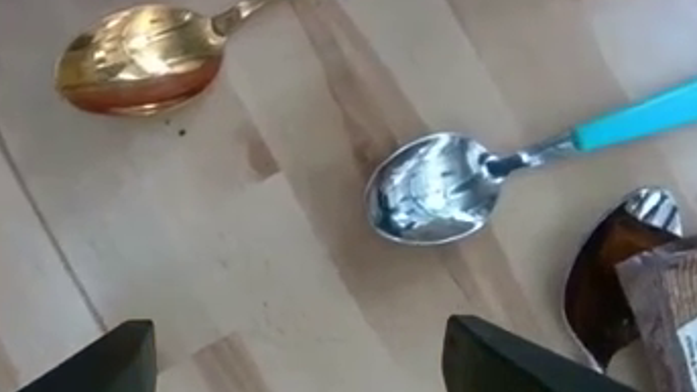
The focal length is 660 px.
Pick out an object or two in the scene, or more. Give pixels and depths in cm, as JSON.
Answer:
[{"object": "gold spoon", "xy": [137, 63], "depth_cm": 21.8}]

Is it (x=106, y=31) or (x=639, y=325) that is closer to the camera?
(x=106, y=31)

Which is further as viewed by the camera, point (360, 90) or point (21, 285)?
point (360, 90)

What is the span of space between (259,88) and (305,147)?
2.8 cm

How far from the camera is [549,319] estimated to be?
260 mm

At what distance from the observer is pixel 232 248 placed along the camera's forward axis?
0.24m

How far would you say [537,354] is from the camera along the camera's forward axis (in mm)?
96

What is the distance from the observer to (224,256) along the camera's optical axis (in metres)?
0.24

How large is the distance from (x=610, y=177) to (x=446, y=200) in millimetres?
72

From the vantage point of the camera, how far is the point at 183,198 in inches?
9.48

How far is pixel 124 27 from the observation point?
22.2cm

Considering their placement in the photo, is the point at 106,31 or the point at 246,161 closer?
the point at 106,31

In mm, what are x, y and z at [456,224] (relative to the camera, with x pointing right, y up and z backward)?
(37, -10, -243)

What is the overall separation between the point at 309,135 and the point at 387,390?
3.93 inches

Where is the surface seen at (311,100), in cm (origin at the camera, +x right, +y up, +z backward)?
(-1.5, 3.6, -25.4)

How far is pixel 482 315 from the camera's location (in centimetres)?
25.6

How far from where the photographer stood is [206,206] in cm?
24.2

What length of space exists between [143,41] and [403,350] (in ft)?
0.47
